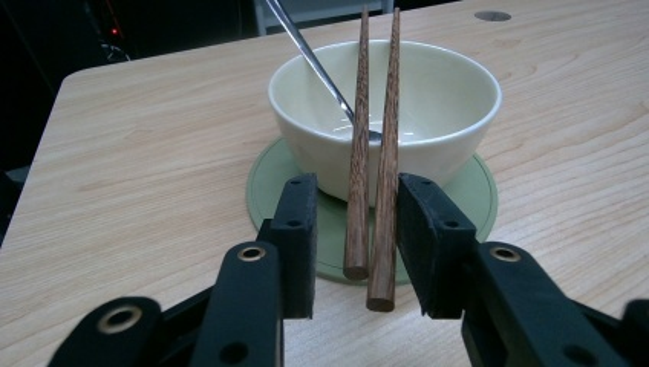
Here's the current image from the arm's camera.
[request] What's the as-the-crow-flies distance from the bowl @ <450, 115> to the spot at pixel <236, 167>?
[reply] About 14.9 cm.
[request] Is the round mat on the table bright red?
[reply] No, the round mat is a muted green.
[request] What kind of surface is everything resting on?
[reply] A light wood-grain tabletop
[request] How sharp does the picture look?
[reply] Slightly soft and grainy
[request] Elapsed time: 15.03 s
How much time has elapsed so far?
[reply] 15.03 s
